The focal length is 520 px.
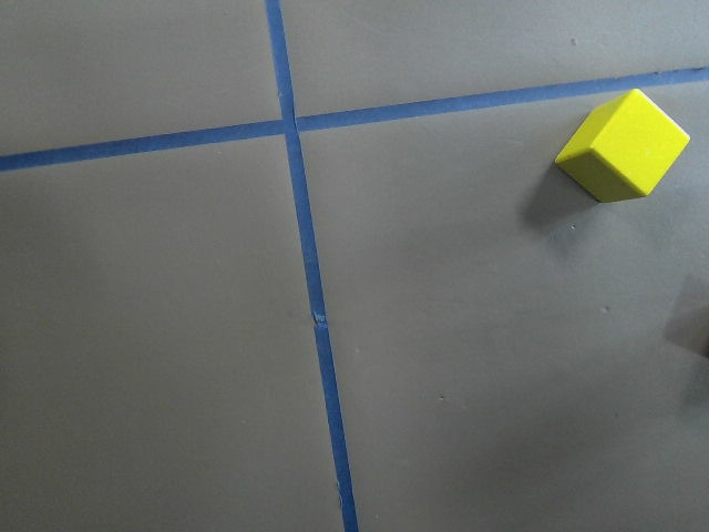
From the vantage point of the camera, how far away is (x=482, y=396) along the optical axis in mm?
368

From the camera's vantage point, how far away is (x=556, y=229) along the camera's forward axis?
0.367m

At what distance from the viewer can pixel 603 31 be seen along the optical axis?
363mm

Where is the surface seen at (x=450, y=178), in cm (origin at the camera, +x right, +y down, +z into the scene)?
(6.6, -6.3, 35.9)

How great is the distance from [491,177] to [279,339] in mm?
185

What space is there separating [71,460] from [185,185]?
201 millimetres

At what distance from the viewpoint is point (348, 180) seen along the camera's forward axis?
35.3cm

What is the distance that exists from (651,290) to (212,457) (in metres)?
0.335

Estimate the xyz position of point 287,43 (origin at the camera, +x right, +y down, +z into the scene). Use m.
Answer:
(-0.045, -0.151, 0.346)

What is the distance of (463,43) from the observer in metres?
0.355

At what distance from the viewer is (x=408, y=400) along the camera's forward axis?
1.194ft

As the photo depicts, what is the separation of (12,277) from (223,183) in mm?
151

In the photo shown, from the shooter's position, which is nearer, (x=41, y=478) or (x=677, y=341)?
(x=41, y=478)

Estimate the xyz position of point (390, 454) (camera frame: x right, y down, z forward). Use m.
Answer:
(0.025, 0.132, 0.365)

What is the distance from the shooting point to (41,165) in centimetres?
33.7

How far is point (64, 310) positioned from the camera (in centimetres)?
34.2

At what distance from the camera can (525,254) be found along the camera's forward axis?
36.6 cm

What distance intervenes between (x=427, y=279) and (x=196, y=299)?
0.159 meters

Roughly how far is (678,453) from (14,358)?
1.560 feet

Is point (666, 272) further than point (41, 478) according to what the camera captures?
Yes
